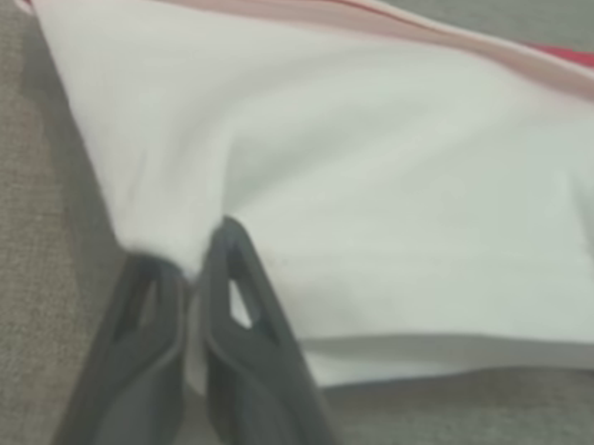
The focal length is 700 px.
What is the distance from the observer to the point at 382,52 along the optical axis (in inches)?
6.13

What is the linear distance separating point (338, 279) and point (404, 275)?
0.012 metres

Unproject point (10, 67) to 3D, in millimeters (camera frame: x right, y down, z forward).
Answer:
(-75, -41, 175)

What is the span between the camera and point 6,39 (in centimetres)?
18.2

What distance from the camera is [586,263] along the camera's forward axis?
0.139 meters

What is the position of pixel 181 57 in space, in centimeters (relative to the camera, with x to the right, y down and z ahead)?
(-2.4, -3.4, 14.3)

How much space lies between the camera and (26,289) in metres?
0.137

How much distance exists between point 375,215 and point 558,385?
0.217ft

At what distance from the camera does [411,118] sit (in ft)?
0.475

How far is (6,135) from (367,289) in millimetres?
95

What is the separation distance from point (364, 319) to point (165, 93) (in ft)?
0.185

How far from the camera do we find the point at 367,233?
129 millimetres

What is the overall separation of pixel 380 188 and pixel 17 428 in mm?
79

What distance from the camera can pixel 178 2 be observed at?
6.23 inches

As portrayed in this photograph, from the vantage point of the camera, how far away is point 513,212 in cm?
14.1

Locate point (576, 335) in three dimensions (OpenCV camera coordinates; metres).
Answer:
(0.049, 0.020, 0.132)

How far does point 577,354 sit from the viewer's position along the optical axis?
135 millimetres
